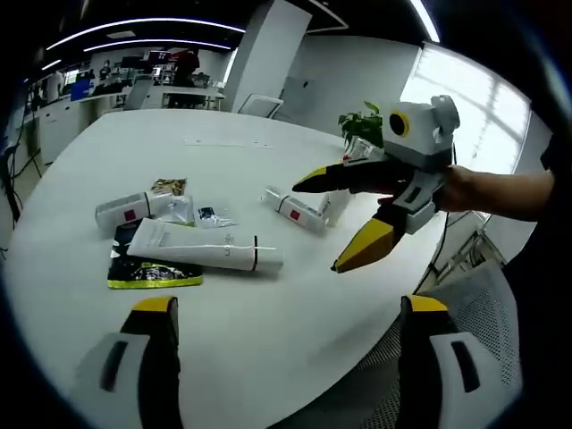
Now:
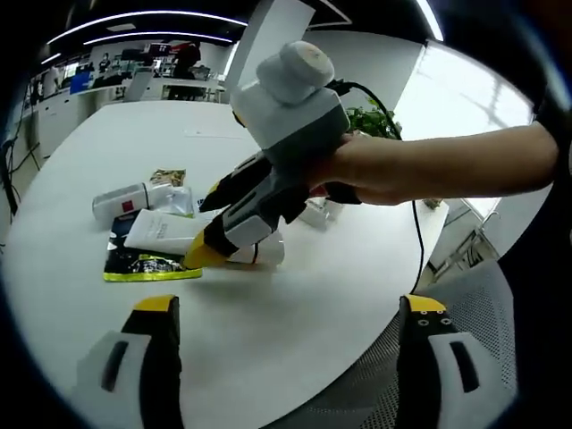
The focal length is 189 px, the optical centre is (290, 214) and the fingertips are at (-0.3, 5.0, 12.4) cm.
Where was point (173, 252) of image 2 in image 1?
[175, 260]
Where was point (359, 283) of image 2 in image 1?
[359, 288]
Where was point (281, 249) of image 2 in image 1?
[280, 256]
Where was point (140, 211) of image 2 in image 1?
[142, 220]
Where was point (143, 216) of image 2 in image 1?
[145, 225]
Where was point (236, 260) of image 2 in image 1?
[236, 267]
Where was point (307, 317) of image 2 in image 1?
[307, 322]
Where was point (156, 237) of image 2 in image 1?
[158, 245]
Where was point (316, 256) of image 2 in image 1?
[316, 261]
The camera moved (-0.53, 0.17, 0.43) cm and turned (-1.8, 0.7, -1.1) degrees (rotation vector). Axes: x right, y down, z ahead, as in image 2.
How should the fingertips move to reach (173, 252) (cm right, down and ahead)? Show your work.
Match in image 1: (175, 260)
Lens distortion: too large to triangulate
Depth ≈ 17.4 cm
Right of the camera ≈ -12.6 cm
Down from the camera ≈ 4.2 cm
Offset = (right, down, depth) - fingertips = (-12.6, 4.2, 17.4) - (-0.3, 5.0, 12.4) = (-12.3, -0.8, 5.0) cm
Between the fingers? no
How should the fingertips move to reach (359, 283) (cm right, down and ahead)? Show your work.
Match in image 1: (359, 288)
Lens distortion: small
Without the rotation = (359, 288) rotated by (1.8, -0.7, 1.1) degrees = (354, 282)
Parallax in x = 354 - 359 = -5 px, too small to triangulate
Depth ≈ 25.0 cm
Right of the camera ≈ 10.2 cm
Down from the camera ≈ 10.2 cm
Offset = (right, down, depth) - fingertips = (10.2, 10.2, 25.0) - (-0.3, 5.0, 12.4) = (10.5, 5.2, 12.6) cm
Between the fingers? no
